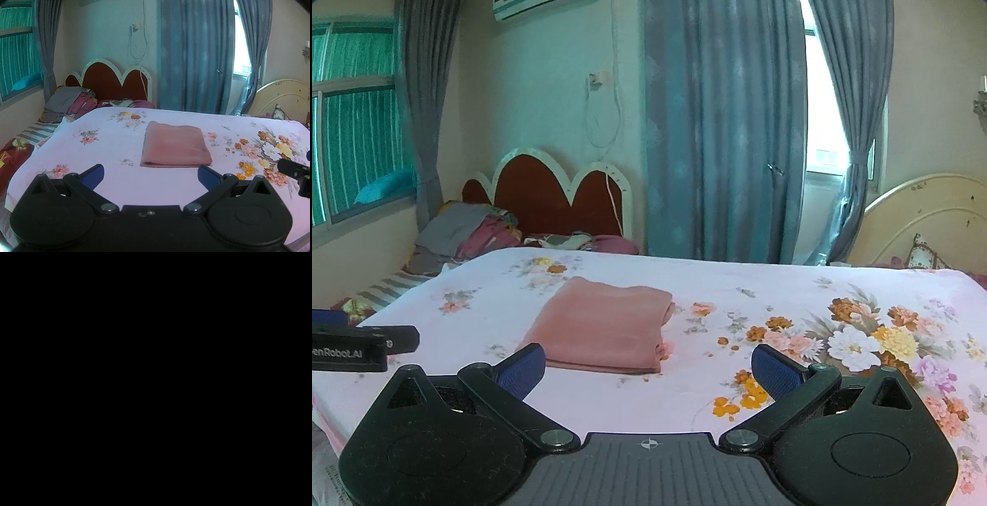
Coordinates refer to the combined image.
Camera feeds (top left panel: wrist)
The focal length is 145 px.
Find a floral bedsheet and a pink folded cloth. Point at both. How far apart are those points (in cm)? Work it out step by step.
Floral bedsheet: pixel (108, 147), depth: about 57.0 cm
Pink folded cloth: pixel (175, 144), depth: about 55.4 cm
Offset across the image: about 26.7 cm
Depth offset = 57.0 - 55.4 = 1.6 cm
Total distance = sqrt(offset across the image^2 + depth offset^2) = sqrt(26.7^2 + 1.6^2) = 26.7 cm
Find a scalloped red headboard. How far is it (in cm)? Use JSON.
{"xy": [108, 81], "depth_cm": 177.9}
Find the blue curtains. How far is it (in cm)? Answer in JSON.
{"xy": [193, 57], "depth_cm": 141.0}
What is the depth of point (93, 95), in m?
1.80
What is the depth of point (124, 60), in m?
1.67
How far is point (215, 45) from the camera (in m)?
1.27
